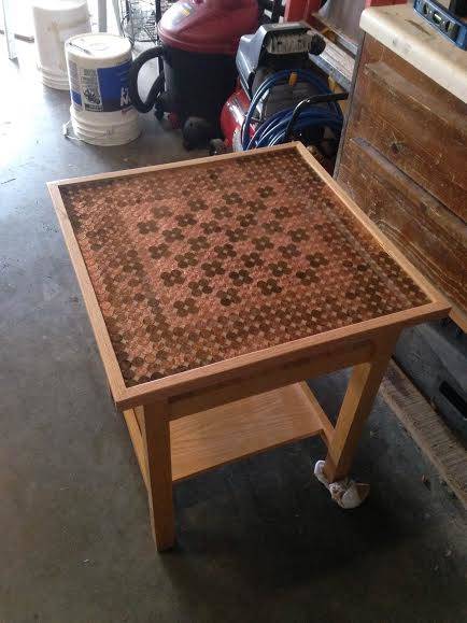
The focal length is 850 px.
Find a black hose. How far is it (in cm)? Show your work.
Location: (135, 81)
Edges: (141, 112), (149, 50)
Size in the image = √((149 − 141)² + (112 − 50)²) = 63 px
Real size ≈ 26.8 cm
Depth = focal length × real size / size in the image = 850 × 26.8 / 63 = 361.6 cm
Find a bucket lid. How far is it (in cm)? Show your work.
Location: (98, 46)
Edges: (66, 45), (130, 47)
Size in the image = √((130 − 66)² + (47 − 45)²) = 64 px
Real size ≈ 26.6 cm
Depth = focal length × real size / size in the image = 850 × 26.6 / 64 = 353.3 cm
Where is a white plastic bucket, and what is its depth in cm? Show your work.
Location: (100, 89)
Edges: (93, 33), (109, 144)
Size in the image = √((109 − 93)² + (144 − 33)²) = 112 px
Real size ≈ 46.5 cm
Depth = focal length × real size / size in the image = 850 × 46.5 / 112 = 352.9 cm
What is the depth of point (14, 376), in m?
2.749
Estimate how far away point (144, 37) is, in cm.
445.4
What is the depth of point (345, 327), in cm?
204.6
